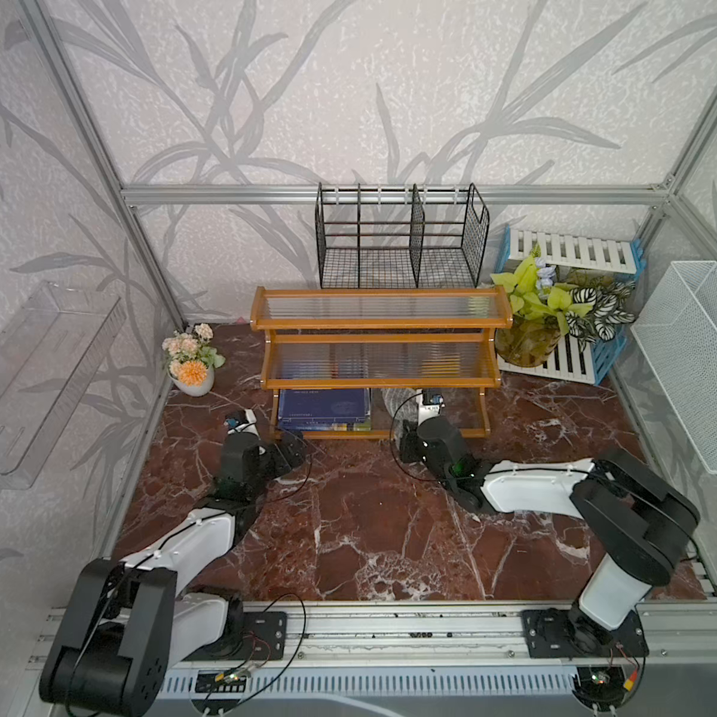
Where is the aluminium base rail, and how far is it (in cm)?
(710, 630), 77.1 cm
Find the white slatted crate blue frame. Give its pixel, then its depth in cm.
(572, 257), 98.7 cm
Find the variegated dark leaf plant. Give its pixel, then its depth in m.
(606, 296), 0.913 m
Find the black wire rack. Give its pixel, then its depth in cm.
(368, 236), 106.3 cm
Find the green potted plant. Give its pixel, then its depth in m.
(541, 311), 0.928 m
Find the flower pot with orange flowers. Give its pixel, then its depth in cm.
(192, 364), 99.3 cm
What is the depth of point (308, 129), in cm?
88.0
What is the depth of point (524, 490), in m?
0.594
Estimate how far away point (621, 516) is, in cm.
47.3
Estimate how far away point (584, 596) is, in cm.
63.7
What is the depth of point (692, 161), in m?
0.892
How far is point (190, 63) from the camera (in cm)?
78.7
